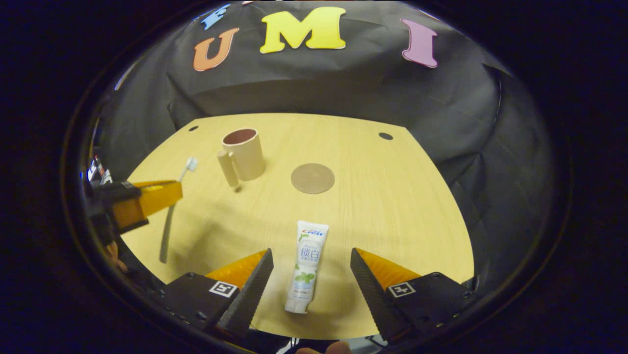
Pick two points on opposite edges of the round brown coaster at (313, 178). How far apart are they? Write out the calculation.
True size ≈ 8.8 cm
Opposite edges: (290, 178), (334, 178)
Size in the image = 334 − 290 = 44 px
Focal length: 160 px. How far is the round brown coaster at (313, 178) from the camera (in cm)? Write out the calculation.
Depth = focal length × true size ÷ size in the image = 160 × 8.8 ÷ 44 = 32.0 cm
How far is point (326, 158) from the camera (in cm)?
36.9
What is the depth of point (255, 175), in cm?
29.8
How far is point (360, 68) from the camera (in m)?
0.428
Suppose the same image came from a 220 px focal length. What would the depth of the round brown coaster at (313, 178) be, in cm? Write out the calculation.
Depth = focal length × true size ÷ size in the image = 220 × 8.8 ÷ 44 = 44.0 cm
